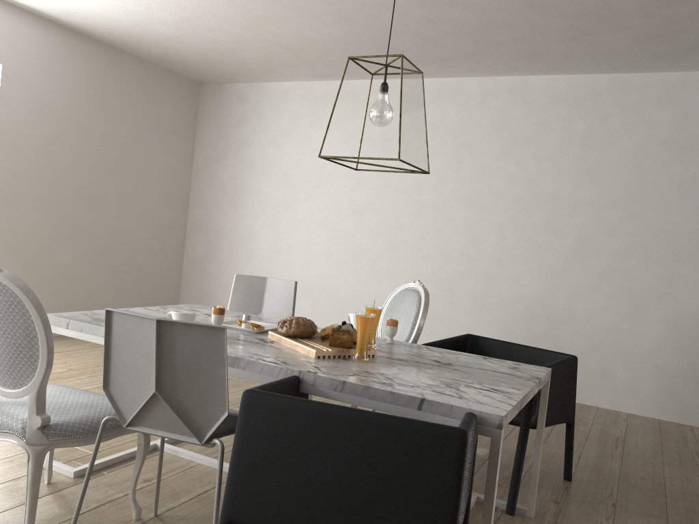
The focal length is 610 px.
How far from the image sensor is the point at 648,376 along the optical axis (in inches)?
165

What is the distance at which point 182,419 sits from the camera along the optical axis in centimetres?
160

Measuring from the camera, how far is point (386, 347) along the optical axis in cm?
241

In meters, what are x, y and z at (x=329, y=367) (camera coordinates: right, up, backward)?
(-0.06, -0.34, -1.92)

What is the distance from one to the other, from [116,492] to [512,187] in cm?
350

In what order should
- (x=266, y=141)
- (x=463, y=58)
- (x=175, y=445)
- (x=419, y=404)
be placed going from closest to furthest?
(x=419, y=404)
(x=175, y=445)
(x=463, y=58)
(x=266, y=141)

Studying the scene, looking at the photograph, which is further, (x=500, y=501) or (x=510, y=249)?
(x=510, y=249)

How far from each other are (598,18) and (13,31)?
3842 millimetres

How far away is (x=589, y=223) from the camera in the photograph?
4.36 m

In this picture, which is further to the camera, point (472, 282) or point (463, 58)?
point (472, 282)

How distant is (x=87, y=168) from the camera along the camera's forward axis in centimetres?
490

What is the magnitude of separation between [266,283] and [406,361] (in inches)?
55.6

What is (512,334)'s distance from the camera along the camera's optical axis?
459 centimetres

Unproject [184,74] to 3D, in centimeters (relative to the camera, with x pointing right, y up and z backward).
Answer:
(-154, 175, -566)

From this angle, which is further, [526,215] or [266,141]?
[266,141]

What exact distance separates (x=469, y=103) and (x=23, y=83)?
3312 mm

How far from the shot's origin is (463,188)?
188 inches

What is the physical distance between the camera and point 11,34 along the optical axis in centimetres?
421

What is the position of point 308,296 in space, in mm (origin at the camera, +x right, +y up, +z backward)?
(-367, -307, -5385)

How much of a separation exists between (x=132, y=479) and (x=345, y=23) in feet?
9.90

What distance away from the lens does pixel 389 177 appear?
506 cm

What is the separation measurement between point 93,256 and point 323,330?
347cm

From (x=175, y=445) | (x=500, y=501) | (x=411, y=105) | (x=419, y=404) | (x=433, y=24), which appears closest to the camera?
(x=419, y=404)
